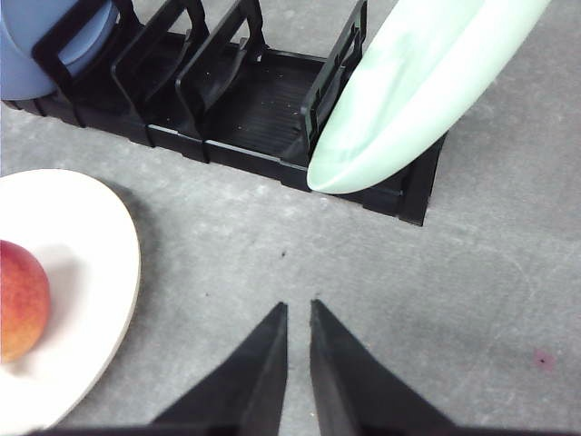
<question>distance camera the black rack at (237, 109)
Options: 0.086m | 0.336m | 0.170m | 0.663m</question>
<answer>0.336m</answer>
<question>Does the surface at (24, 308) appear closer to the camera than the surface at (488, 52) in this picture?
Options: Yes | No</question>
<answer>No</answer>
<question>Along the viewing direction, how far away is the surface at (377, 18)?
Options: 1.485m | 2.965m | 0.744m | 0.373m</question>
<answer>0.373m</answer>
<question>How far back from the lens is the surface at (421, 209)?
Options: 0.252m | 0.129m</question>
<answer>0.252m</answer>
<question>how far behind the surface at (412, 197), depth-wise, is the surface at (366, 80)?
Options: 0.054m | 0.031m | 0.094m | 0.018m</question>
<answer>0.054m</answer>
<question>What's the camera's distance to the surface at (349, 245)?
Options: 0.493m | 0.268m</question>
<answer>0.268m</answer>
